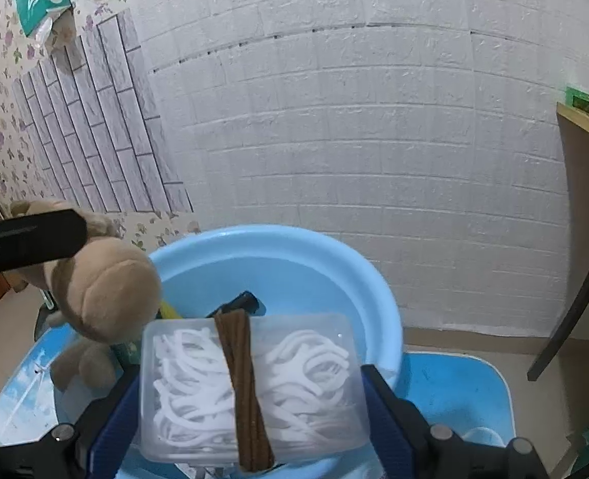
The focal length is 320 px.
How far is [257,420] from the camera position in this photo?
8.6 cm

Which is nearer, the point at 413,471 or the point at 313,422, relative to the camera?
the point at 413,471

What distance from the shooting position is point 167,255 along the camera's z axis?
0.960 ft

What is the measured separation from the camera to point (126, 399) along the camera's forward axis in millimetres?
75

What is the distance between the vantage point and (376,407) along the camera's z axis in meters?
0.086

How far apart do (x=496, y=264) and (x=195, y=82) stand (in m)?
0.821

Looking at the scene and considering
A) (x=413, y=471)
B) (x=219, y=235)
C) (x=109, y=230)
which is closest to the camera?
(x=413, y=471)

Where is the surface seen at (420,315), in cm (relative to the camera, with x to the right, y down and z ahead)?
(36.6, 20.3, 83.0)

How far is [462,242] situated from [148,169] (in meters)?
0.833

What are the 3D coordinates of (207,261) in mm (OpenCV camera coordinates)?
(-87, 21, 306)

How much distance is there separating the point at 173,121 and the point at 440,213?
0.656 metres

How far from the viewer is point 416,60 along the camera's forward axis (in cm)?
49.1

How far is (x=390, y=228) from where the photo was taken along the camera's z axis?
712 mm

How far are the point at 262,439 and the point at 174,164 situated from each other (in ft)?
2.605

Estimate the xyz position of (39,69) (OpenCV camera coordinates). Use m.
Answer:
(-0.761, -0.588, 0.639)

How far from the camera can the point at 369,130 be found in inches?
23.71

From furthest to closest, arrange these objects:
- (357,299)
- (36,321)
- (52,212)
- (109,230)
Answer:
(36,321), (357,299), (109,230), (52,212)

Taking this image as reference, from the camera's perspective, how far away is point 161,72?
2.027 feet

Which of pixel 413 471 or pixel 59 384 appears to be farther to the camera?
pixel 59 384

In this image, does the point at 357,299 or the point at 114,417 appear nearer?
the point at 114,417

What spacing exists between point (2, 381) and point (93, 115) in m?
1.278

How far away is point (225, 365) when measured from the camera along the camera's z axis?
96 mm

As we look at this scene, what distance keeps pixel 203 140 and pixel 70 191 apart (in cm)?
63.7
